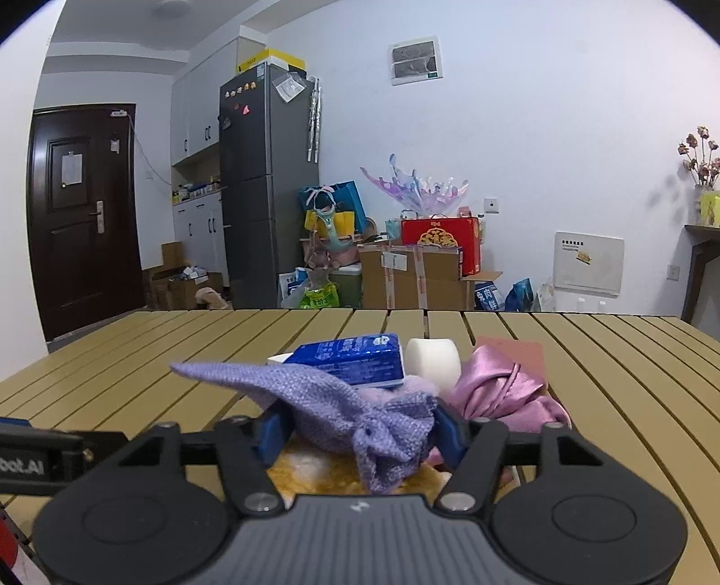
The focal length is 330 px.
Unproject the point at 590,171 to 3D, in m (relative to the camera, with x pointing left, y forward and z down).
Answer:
(-1.290, 1.420, -0.867)

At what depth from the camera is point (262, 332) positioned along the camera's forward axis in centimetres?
49.0

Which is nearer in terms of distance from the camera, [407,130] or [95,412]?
[95,412]

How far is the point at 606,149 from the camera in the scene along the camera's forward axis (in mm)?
1320

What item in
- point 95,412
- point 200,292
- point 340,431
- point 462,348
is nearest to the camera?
point 340,431

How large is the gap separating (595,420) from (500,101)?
2.05m

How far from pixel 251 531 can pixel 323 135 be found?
263.0 centimetres

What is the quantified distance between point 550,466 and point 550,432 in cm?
1.8

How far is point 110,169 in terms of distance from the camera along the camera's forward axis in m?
2.28

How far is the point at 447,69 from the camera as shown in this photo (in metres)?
1.63

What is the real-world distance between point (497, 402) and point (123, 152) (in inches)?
146.24

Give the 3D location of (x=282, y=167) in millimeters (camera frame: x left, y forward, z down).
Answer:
(529, 2002, -1041)

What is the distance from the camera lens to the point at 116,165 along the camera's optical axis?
2.33m

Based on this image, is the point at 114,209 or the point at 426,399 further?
the point at 114,209

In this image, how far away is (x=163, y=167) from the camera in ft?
9.16

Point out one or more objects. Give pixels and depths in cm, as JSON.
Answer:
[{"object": "shiny pink cloth", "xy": [500, 392], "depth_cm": 17.0}, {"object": "tan slatted counter", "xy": [135, 360], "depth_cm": 39.1}, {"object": "purple knitted scarf", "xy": [360, 419], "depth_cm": 11.4}, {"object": "white foam block", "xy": [434, 365], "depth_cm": 23.2}]

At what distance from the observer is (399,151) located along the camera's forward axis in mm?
1992

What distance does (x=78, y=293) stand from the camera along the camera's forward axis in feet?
7.42
